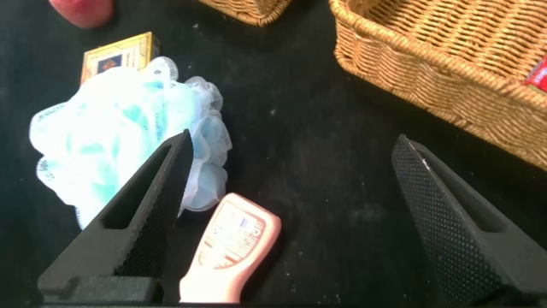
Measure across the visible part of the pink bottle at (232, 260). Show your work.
Actual size ≈ 5.1 cm
Edges: (199, 243), (254, 271)
Size in pixels = √((254 − 199)² + (271 − 243)²) = 62 px
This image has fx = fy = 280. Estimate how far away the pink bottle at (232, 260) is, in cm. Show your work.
Distance = focal length × actual size ÷ size in pixels = 280 × 5.1 ÷ 62 = 23.0 cm
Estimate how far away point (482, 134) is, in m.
0.21
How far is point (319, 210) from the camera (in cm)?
22.9
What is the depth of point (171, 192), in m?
0.10
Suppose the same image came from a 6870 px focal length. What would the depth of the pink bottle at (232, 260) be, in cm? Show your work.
Distance = focal length × actual size ÷ size in pixels = 6870 × 5.1 ÷ 62 = 565.1 cm
